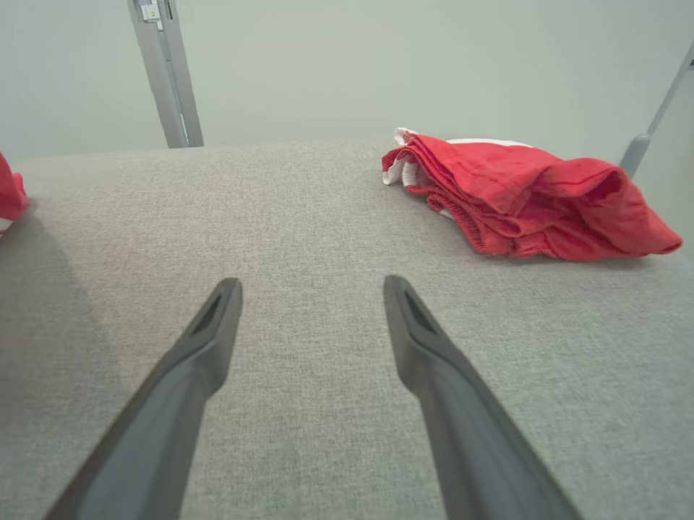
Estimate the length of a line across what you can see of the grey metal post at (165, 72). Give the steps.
True size ≈ 7.4 cm
Edge pixels: (147, 76), (188, 68)
Size in pixels = √((188 - 147)² + (76 - 68)²) = 42 px
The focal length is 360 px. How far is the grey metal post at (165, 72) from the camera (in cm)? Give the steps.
Distance = focal length · true size / size in pixels = 360 · 7.4 / 42 = 63.4 cm
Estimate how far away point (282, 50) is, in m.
0.612
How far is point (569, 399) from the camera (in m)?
0.165
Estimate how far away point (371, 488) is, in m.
0.140
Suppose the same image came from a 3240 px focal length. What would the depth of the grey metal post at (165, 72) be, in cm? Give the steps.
Distance = focal length · true size / size in pixels = 3240 · 7.4 / 42 = 570.9 cm
